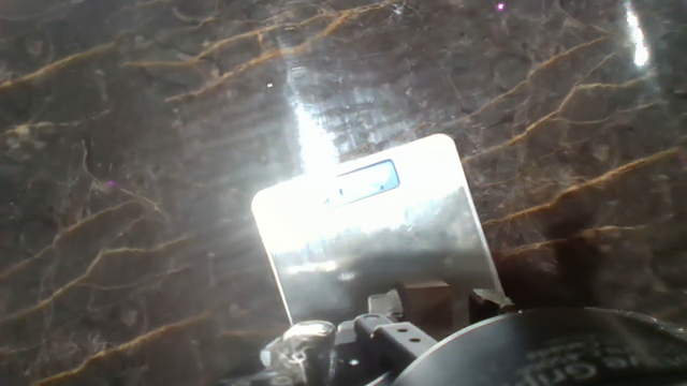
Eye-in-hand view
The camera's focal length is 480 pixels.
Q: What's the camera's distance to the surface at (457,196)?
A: The surface at (457,196) sits 25 centimeters from the camera.
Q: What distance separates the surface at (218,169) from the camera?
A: The range from the camera to the surface at (218,169) is 25 centimeters.
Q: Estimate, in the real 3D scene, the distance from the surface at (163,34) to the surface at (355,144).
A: The surface at (163,34) and the surface at (355,144) are 11 centimeters apart.
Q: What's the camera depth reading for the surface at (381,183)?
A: The distance between the lens and the surface at (381,183) is 25 centimeters.
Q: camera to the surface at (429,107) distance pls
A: The surface at (429,107) sits 25 centimeters from the camera.
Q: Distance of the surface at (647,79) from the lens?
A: The depth of the surface at (647,79) is 25 centimeters.
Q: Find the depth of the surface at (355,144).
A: Relative to the camera, the surface at (355,144) sits at a depth of 25 centimeters.
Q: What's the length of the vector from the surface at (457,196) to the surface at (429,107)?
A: The vector from the surface at (457,196) to the surface at (429,107) has a length of 5 centimeters.
